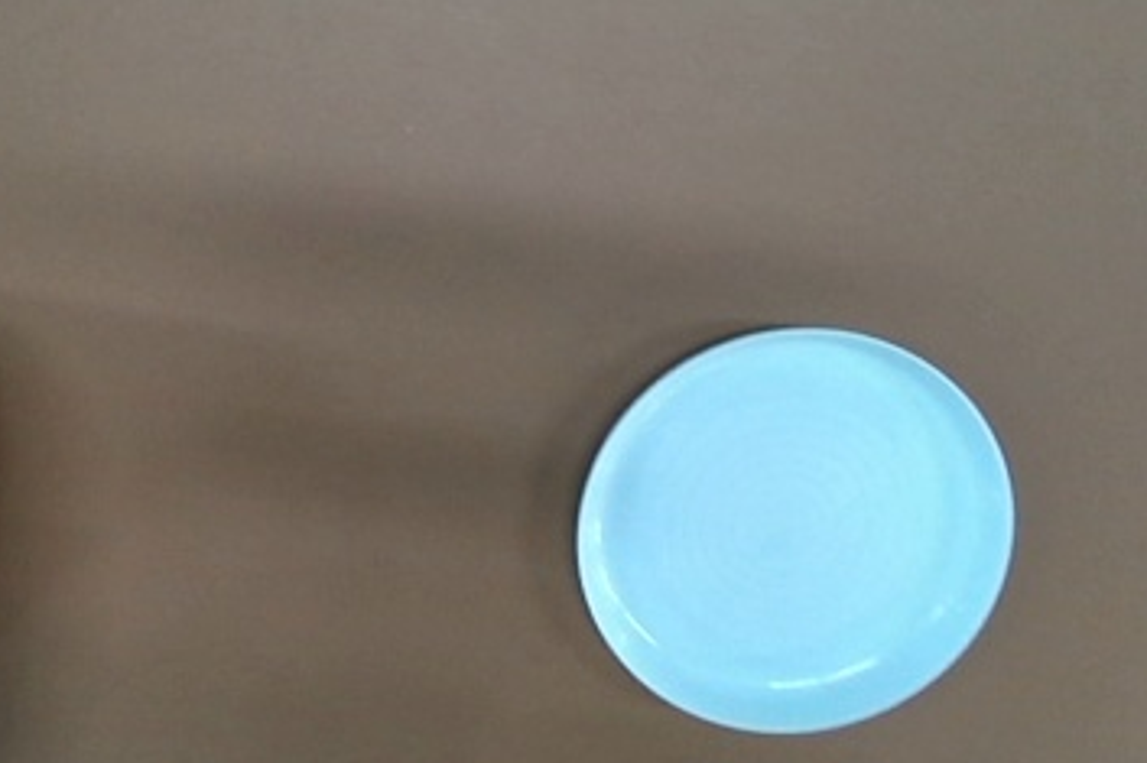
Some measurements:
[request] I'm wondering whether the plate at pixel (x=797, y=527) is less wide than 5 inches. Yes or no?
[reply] No.
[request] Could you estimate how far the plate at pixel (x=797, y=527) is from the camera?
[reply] 21.5 inches.
